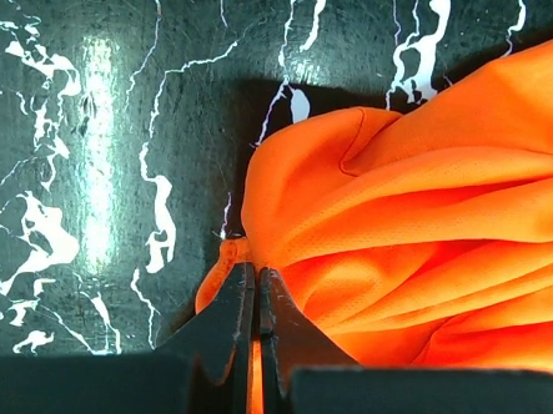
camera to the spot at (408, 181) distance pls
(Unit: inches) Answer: 7.1 inches
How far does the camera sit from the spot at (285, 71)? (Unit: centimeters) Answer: 21.1 centimeters
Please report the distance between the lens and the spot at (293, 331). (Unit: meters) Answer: 0.097 meters
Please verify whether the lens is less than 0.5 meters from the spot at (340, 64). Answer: yes
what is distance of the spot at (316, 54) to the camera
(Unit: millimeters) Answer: 209 millimeters
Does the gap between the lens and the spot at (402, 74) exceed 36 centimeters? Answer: no
